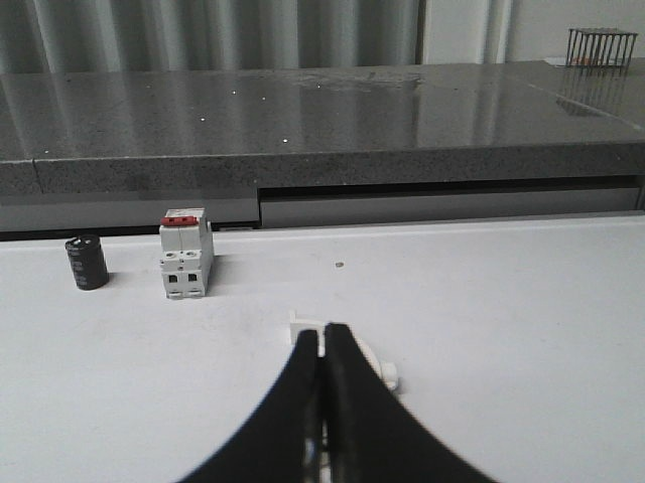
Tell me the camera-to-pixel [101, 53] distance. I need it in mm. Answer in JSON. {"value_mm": 1021}
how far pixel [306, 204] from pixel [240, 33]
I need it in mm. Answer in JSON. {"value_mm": 568}
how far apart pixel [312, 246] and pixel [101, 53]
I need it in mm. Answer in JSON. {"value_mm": 743}
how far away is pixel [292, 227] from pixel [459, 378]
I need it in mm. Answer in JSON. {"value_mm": 292}
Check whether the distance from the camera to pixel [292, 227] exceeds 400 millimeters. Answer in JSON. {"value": true}
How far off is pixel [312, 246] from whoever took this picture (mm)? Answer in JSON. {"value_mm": 554}
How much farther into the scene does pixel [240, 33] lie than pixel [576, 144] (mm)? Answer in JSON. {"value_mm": 449}
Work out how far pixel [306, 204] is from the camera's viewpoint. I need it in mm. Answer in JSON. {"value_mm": 594}
